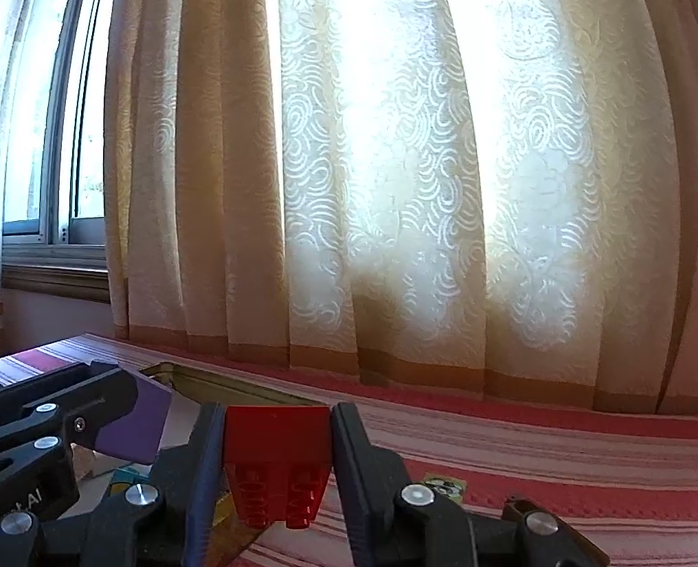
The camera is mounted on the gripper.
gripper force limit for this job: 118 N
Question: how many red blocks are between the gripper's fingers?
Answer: there's just one.

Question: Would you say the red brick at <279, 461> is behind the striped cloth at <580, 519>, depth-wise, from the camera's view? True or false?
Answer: False.

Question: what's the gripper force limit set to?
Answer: it's set to 118 N.

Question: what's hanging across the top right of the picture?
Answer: a patterned curtain

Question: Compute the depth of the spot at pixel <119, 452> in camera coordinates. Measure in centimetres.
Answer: It's about 14.3 cm away.

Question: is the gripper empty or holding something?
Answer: holding something

